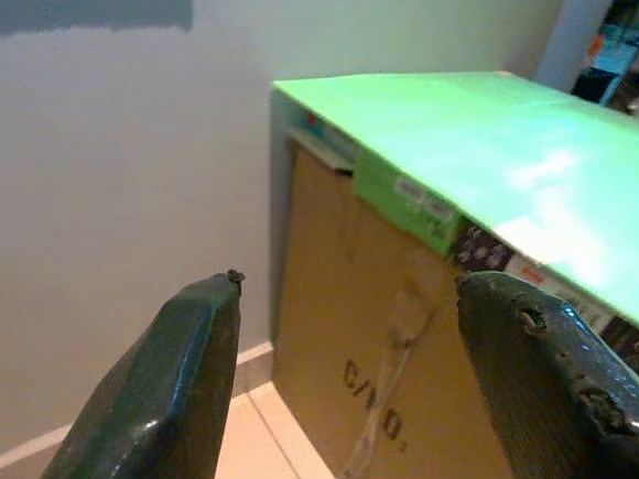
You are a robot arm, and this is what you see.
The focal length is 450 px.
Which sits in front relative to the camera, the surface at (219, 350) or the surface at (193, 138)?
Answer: surface at (219, 350)
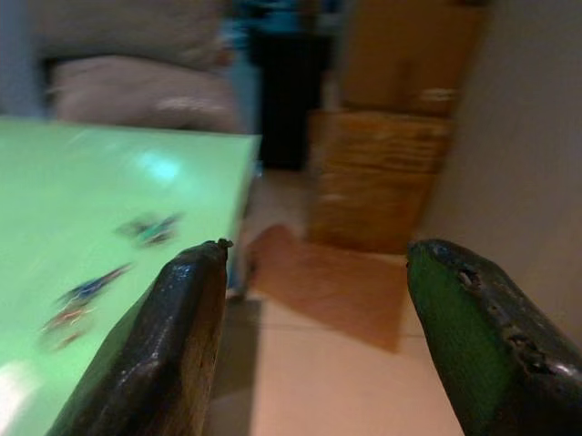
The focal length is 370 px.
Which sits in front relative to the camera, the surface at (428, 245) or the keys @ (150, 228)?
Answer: surface at (428, 245)
